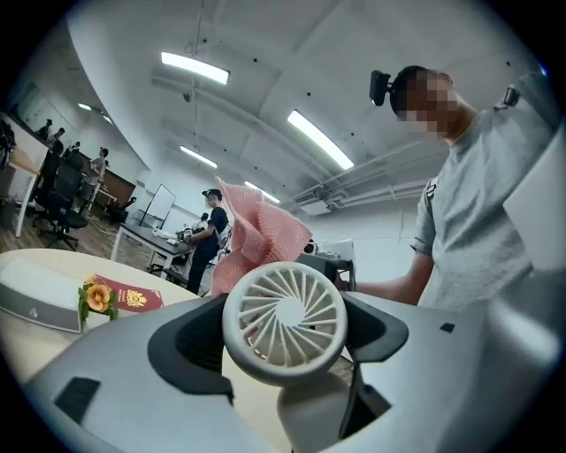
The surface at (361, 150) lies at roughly 2.30 m from the camera.
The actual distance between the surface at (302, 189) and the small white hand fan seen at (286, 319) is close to 4.41 m.
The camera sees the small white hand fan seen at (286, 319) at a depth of 0.09 m.
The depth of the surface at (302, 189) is 4.23 m.
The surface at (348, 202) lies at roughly 2.78 m from the camera.
